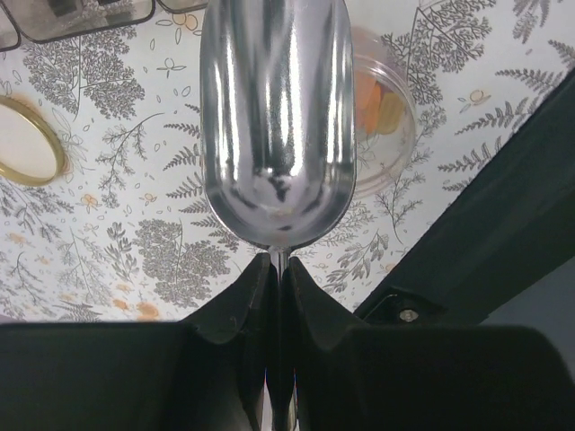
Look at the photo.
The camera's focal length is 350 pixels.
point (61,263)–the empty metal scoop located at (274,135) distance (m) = 0.411
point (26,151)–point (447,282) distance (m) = 0.409
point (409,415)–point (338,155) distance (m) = 0.109
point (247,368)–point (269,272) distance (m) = 0.058
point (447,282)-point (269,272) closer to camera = point (269,272)
